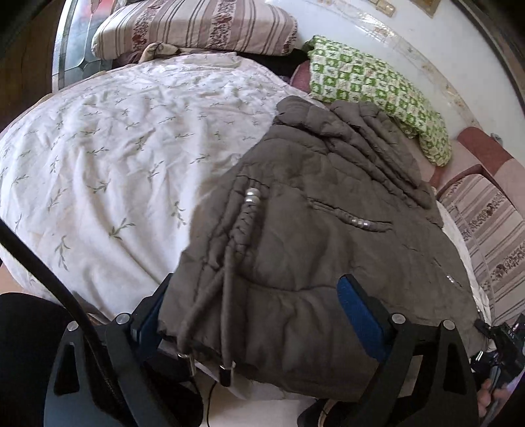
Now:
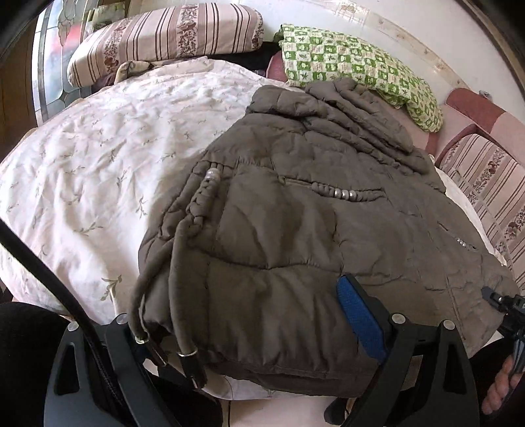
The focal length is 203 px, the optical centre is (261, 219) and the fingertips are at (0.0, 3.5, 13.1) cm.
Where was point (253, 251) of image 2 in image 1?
[284, 276]
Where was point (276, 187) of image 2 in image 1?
[306, 211]
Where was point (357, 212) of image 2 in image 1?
[370, 242]
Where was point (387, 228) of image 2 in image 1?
[392, 259]
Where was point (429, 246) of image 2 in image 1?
[423, 279]
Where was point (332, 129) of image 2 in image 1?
[352, 154]
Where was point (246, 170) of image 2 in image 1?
[282, 192]
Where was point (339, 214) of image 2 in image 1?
[355, 243]
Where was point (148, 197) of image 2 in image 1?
[186, 205]
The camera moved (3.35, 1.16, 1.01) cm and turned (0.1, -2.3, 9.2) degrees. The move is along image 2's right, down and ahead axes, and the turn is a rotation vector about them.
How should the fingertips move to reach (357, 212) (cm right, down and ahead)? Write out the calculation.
Match in image 1: (370, 242)
Lens distortion: too large to triangulate
Depth by eye ≈ 17.4 cm
Right of the camera ≈ 9.0 cm
Down from the camera ≈ -0.6 cm
From the fingertips = (right, down, depth) − fingertips = (9.0, -0.6, 17.4) − (0.0, 3.5, 13.1) = (9.0, -4.1, 4.3) cm
Would the fingertips close on that exact spot? no
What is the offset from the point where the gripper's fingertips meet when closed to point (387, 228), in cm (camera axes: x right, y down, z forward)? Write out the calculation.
Match in image 1: (392, 259)
Lens distortion: too large to triangulate
Depth by eye ≈ 16.9 cm
Right of the camera ≈ 12.2 cm
Down from the camera ≈ 0.8 cm
From the fingertips = (right, down, depth) − fingertips = (12.2, 0.8, 16.9) − (0.0, 3.5, 13.1) = (12.2, -2.7, 3.8) cm
Would the fingertips close on that exact spot? no
